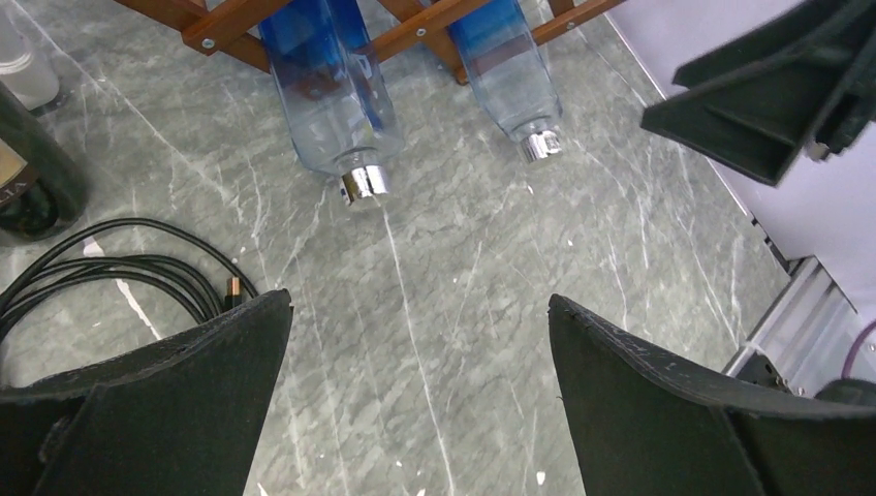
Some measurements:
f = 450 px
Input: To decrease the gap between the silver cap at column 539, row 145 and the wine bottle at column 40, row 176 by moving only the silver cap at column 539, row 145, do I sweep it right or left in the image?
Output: left
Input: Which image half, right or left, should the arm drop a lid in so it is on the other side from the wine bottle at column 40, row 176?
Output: right
